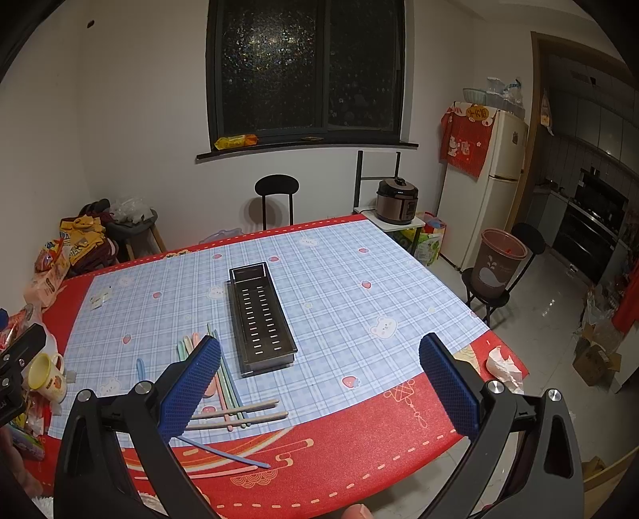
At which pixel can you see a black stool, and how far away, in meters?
(277, 184), 1.298 meters

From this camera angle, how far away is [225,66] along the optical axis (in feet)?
3.307

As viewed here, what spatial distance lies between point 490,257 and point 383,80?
1.473 m

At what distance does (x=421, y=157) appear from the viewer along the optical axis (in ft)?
5.772

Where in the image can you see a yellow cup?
(46,377)

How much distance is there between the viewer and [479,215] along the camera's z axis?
152.7 cm

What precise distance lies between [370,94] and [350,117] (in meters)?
0.256

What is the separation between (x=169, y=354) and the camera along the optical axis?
16.53 inches

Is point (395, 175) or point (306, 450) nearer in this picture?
point (306, 450)

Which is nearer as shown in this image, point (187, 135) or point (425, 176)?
point (187, 135)

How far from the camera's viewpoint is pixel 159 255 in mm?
709

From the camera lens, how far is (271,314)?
527 mm

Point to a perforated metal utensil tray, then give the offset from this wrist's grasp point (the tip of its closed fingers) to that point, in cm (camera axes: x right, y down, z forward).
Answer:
(260, 315), offset (-12.7, 7.5, 39.5)

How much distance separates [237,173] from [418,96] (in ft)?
4.777

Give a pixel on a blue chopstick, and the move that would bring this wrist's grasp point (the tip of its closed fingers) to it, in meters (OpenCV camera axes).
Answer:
(224, 454), offset (-0.146, 0.256, 0.146)

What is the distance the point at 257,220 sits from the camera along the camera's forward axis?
5.139ft

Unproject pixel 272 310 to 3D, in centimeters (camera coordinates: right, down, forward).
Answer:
(-10.3, 10.0, 53.9)

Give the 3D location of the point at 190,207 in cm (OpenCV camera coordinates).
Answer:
(-78.3, -35.3, 133.0)

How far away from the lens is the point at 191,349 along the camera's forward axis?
429 millimetres

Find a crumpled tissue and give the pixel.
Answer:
(503, 367)

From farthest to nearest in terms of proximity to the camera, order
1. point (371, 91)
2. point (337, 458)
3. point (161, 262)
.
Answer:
point (371, 91) > point (161, 262) > point (337, 458)

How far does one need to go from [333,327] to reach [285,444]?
10.28 inches
